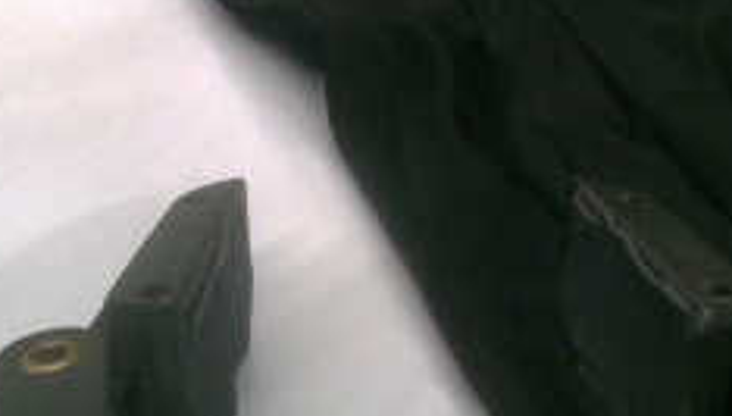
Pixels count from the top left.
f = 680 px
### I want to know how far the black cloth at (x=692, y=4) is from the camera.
It's 7.5in away.

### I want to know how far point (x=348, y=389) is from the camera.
It's 4.3in away.

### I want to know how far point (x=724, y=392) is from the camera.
It's 2.7in away.

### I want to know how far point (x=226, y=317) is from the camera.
It's 3.2in away.

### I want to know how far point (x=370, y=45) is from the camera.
It's 5.3in away.

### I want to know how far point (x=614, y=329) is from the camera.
It's 3.2in away.

